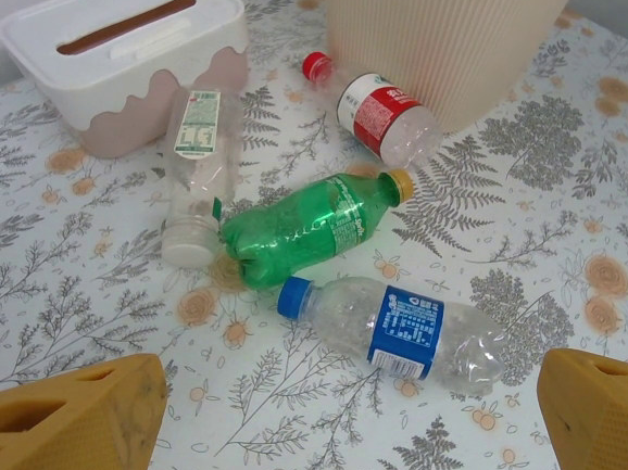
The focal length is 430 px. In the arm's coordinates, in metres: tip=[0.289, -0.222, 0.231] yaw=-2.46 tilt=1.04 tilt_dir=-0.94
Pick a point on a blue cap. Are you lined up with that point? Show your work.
Blue cap: pixel (296, 289)
Spot straight below the gripper: (322, 456)
Error right in the image ≈ -0.023 m
Error up in the image ≈ 0.102 m
Image right, in the arm's axes = (cos(yaw), sin(yaw)) = (cos(-2.46), sin(-2.46)) = (-0.777, -0.630)
Image up, in the arm's axes = (-sin(yaw), cos(yaw)) = (0.630, -0.777)
Move = error right · image right + error up · image up = -0.023 · (-0.777, -0.630) + 0.102 · (0.630, -0.777) = (0.082, -0.065) m
New position = tip + move = (0.289, -0.222) + (0.082, -0.065) = (0.371, -0.287) m
Distance to move = √(0.082² + (-0.065)²) = 0.105 m
Lined up (within 0.02 m)? 0.105 ≥ 0.02, so no
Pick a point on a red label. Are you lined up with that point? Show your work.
Red label: pixel (380, 110)
Spot straight below the gripper: (322, 456)
Error right in the image ≈ 0.043 m
Error up in the image ≈ 0.264 m
Image right, in the arm's axes = (cos(yaw), sin(yaw)) = (cos(-2.46), sin(-2.46)) = (-0.777, -0.630)
Image up, in the arm's axes = (-sin(yaw), cos(yaw)) = (0.630, -0.777)
Move = error right · image right + error up · image up = 0.043 · (-0.777, -0.630) + 0.264 · (0.630, -0.777) = (0.133, -0.232) m
New position = tip + move = (0.289, -0.222) + (0.133, -0.232) = (0.422, -0.454) m
Distance to move = √(0.133² + (-0.232)²) = 0.267 m
Lined up (within 0.02 m)? 0.267 ≥ 0.02, so no
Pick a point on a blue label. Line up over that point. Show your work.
Blue label: pixel (409, 322)
Spot straight below the gripper: (322, 456)
Error right in the image ≈ 0.053 m
Error up in the image ≈ 0.073 m
Image right, in the arm's axes = (cos(yaw), sin(yaw)) = (cos(-2.46), sin(-2.46)) = (-0.777, -0.630)
Image up, in the arm's axes = (-sin(yaw), cos(yaw)) = (0.630, -0.777)
Move = error right · image right + error up · image up = 0.053 · (-0.777, -0.630) + 0.073 · (0.630, -0.777) = (0.005, -0.090) m
New position = tip + move = (0.289, -0.222) + (0.005, -0.090) = (0.294, -0.312) m
Distance to move = √(0.005² + (-0.090)²) = 0.090 m
Already lined up (within 0.02 m)? 0.090 ≥ 0.02, so no
